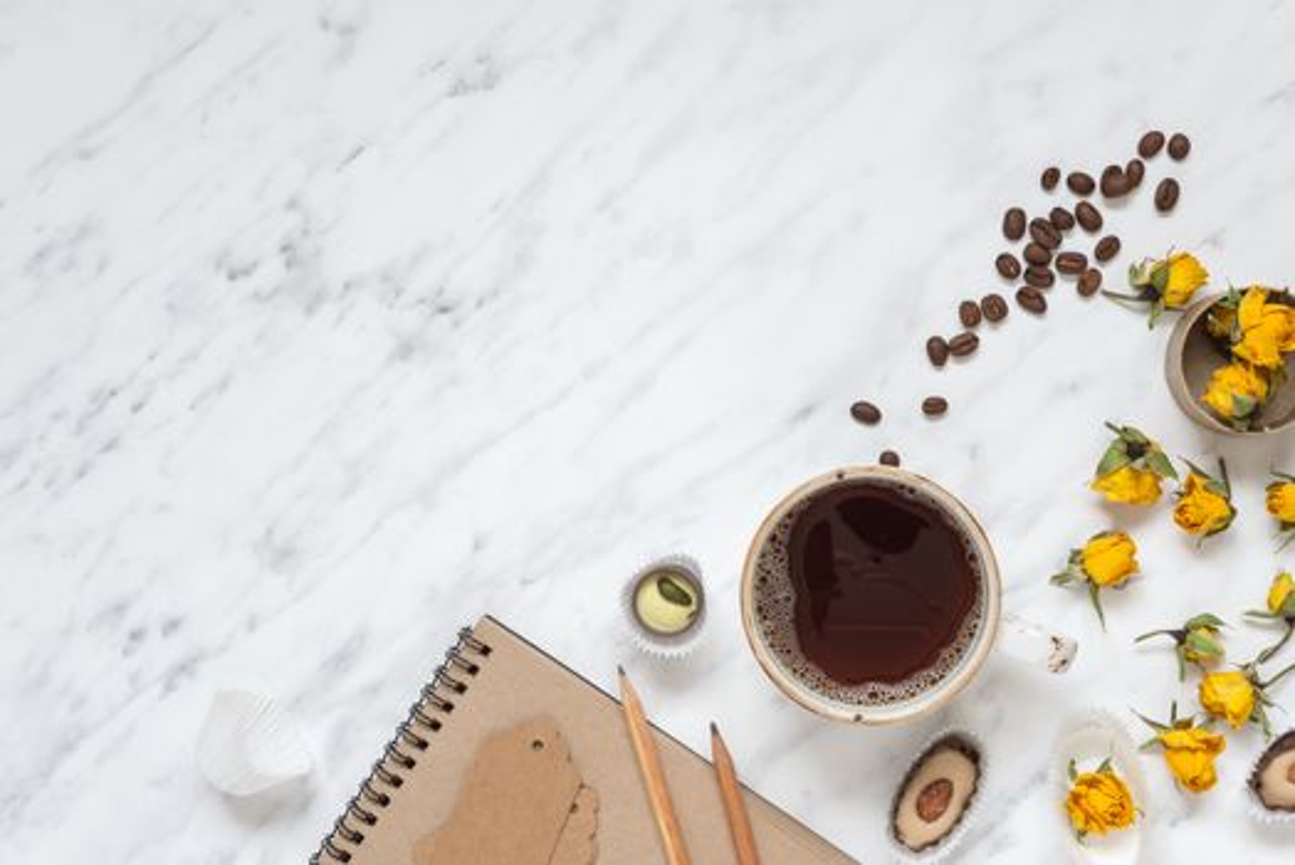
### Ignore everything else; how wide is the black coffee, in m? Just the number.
0.067

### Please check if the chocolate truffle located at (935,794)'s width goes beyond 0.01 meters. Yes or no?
Yes.

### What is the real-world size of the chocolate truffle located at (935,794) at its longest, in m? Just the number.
0.041

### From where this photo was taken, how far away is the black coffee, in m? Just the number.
0.829

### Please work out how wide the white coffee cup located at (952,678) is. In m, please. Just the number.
0.083

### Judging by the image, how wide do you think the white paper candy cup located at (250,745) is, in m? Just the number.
0.036

